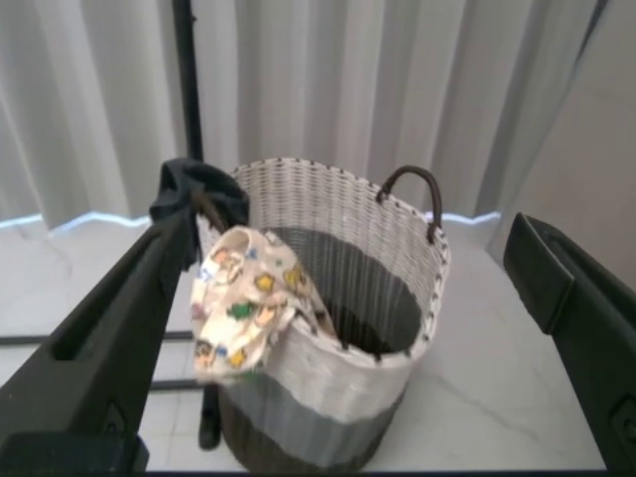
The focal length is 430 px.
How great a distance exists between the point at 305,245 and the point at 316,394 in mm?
441

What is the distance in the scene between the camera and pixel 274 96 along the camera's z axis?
4.085ft

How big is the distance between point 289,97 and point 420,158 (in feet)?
1.542

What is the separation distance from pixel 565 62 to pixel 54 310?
1633mm

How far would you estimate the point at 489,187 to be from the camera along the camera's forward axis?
1546mm

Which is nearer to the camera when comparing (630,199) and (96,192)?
(630,199)

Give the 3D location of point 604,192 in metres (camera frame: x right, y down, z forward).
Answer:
(0.685, -0.109, 1.012)

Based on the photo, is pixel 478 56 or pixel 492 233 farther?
pixel 492 233

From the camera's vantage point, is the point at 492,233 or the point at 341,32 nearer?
the point at 341,32

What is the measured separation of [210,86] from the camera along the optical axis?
1202mm

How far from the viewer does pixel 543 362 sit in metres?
1.011

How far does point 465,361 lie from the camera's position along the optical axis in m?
0.991

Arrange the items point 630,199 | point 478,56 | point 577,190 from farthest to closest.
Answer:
point 478,56 > point 577,190 > point 630,199

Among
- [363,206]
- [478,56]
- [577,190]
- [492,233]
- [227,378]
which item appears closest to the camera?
[227,378]

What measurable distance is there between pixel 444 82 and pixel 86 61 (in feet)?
3.313

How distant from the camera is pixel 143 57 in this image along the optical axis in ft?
3.815

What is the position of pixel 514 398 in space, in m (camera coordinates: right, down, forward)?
(0.426, 0.346, 0.917)

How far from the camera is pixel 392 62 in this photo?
1.233 m

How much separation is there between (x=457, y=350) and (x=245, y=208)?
0.650 m

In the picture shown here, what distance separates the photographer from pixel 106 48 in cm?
112.8

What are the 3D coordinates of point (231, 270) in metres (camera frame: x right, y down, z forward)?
(-0.096, 0.036, 0.467)

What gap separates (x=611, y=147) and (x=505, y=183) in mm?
541

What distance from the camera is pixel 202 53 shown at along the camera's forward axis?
3.774 feet
